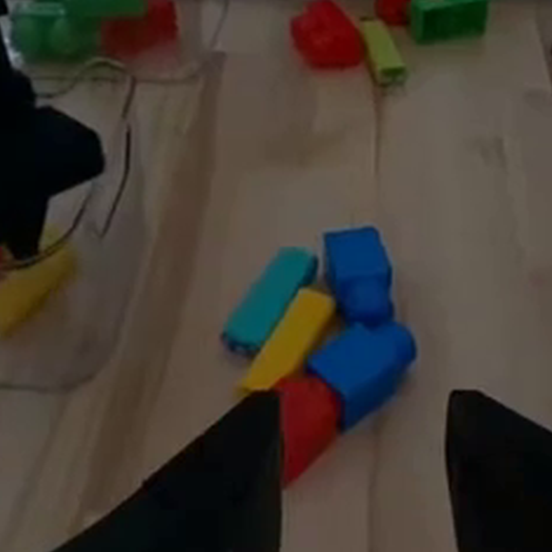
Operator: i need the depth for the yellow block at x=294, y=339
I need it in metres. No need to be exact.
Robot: 0.41
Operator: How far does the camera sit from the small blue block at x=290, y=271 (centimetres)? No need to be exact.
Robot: 45
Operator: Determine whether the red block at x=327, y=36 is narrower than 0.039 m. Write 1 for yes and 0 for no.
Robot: 0
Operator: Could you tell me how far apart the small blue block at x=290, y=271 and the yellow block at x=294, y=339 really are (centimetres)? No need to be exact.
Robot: 5
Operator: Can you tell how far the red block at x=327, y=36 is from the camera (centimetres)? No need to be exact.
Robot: 61
